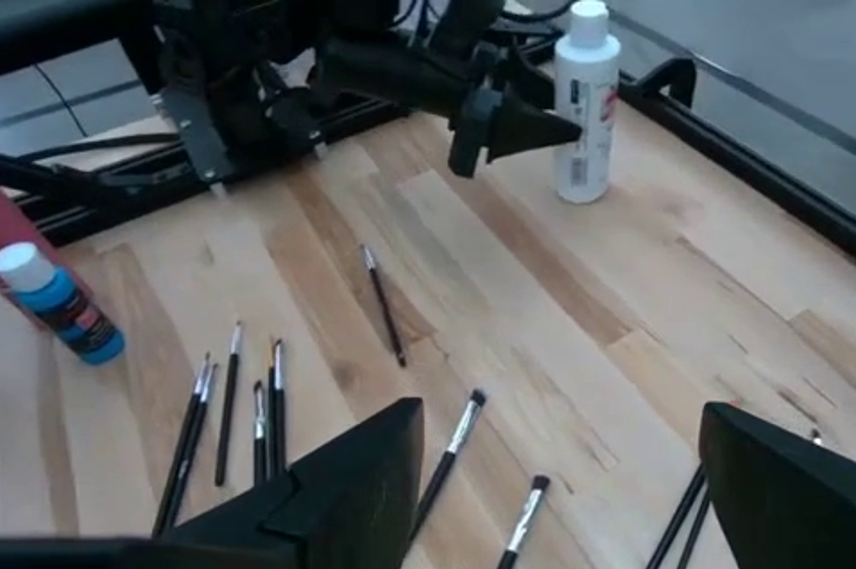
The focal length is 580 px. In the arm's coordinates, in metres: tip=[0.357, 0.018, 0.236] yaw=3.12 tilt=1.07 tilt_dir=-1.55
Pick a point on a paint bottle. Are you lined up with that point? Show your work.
Paint bottle: pixel (45, 288)
Going straight down, the gripper lands: below the image
Gap right in the image ≈ -0.339 m
Gap up in the image ≈ 0.212 m
Image right, in the arm's axes = (cos(yaw), sin(yaw)) = (cos(3.12), sin(3.12)) = (-1.000, 0.022)
Image up, in the arm's axes = (-sin(yaw), cos(yaw)) = (-0.022, -1.000)
Move = gap right · image right + gap up · image up = -0.339 · (-1.000, 0.022) + 0.212 · (-0.022, -1.000) = (0.334, -0.219) m
New position = tip + move = (0.357, 0.018) + (0.334, -0.219) = (0.691, -0.201) m
Length of the move = √(0.334² + (-0.219)²) = 0.399 m
Lined up (within 0.02 m)? 0.399 ≥ 0.02, so no
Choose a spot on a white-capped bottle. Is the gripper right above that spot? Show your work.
White-capped bottle: pixel (590, 45)
Going straight down, the gripper lands: below the image
Gap right in the image ≈ 0.040 m
Gap up in the image ≈ 0.387 m
Image right, in the arm's axes = (cos(yaw), sin(yaw)) = (cos(3.12), sin(3.12)) = (-1.000, 0.022)
Image up, in the arm's axes = (-sin(yaw), cos(yaw)) = (-0.022, -1.000)
Move = gap right · image right + gap up · image up = 0.040 · (-1.000, 0.022) + 0.387 · (-0.022, -1.000) = (-0.049, -0.386) m
New position = tip + move = (0.357, 0.018) + (-0.049, -0.386) = (0.308, -0.368) m
Length of the move = √((-0.049)² + (-0.386)²) = 0.389 m
Lined up (within 0.02 m)? 0.389 ≥ 0.02, so no
